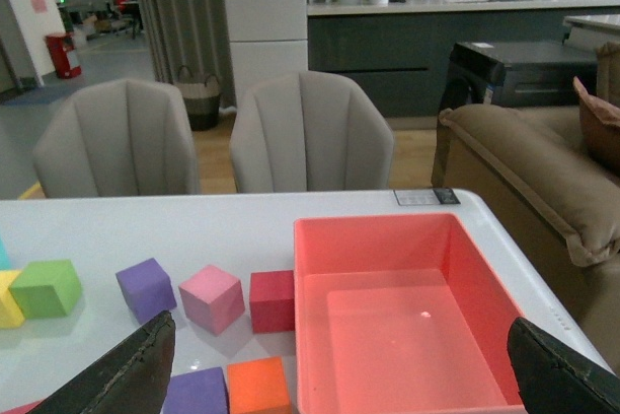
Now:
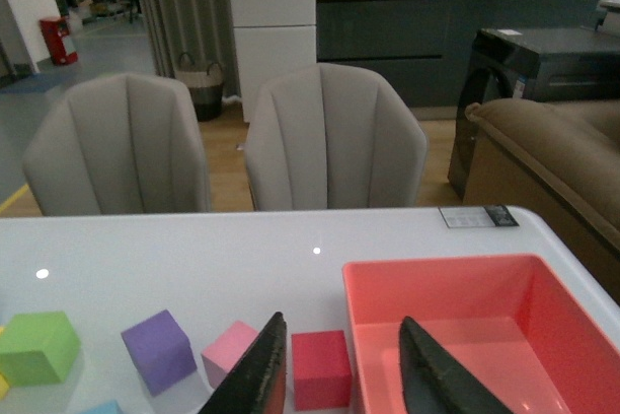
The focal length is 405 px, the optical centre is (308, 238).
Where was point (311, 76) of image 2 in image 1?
[291, 81]
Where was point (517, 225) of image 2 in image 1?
[458, 203]
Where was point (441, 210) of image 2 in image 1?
[395, 192]
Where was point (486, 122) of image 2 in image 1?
[457, 125]
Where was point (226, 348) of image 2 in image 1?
[199, 282]
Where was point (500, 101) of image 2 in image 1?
[469, 107]
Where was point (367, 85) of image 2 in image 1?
[340, 90]
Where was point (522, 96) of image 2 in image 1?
[491, 102]
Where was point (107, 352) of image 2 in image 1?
[104, 295]
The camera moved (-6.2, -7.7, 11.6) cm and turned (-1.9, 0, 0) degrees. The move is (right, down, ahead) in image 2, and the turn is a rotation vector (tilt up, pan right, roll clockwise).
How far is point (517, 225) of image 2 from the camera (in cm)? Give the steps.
Same point in image 1: (458, 203)
Lens distortion: small
With the camera's turn undone = (458, 203) rotated by (1.9, 0, 0) degrees = (459, 189)
Parallax in x = 459 - 517 = -58 px
Pixels from centre = 459 - 308 = 151 px
Depth = (focal length · move right - pixels from centre · move ahead) / parallax = (405 · (-6.2) - 151 · 11.6) / (-58) = (-2511 - 1751.6) / (-58) = -4262.6 / (-58) = 73.5 cm
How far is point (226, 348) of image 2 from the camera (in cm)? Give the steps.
Same point in image 1: (199, 282)
Lens distortion: small
With the camera's turn undone = (199, 282) rotated by (1.9, 0, 0) degrees = (199, 268)
Parallax in y = 268 - 348 = -80 px
Pixels from centre = 268 - 238 = 30 px
Depth = (focal length · move down - pixels from centre · move ahead) / parallax = (405 · (-7.7) - 30 · 11.6) / (-80) = (-3118.5 - 348) / (-80) = -3466.5 / (-80) = 43.3 cm
